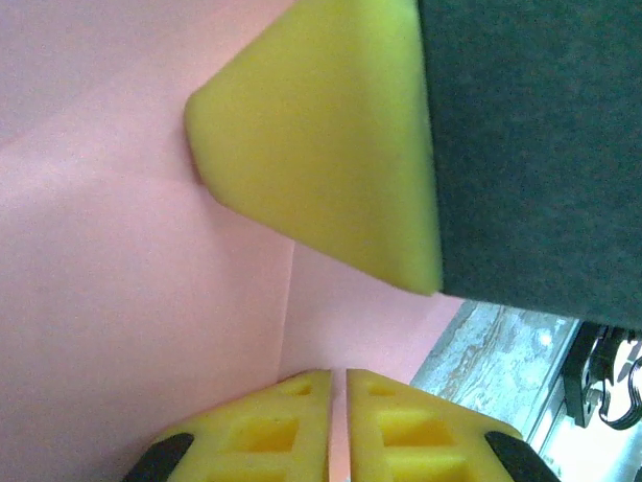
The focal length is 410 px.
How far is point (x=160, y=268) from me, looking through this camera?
2.6 inches
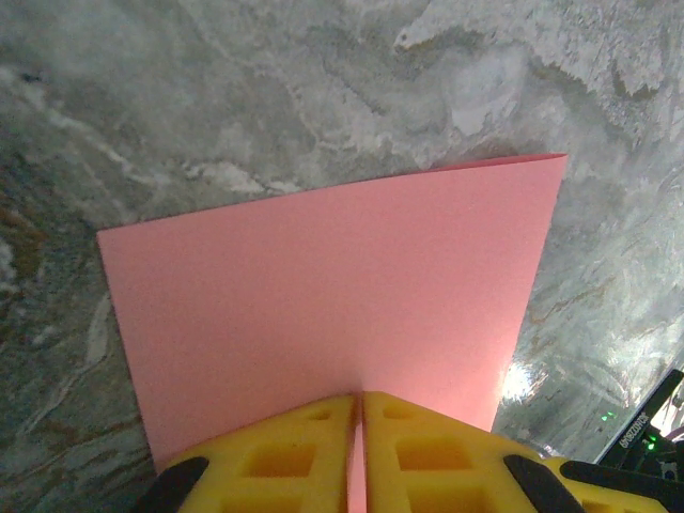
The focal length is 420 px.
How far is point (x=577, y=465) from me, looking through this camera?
5.1 inches
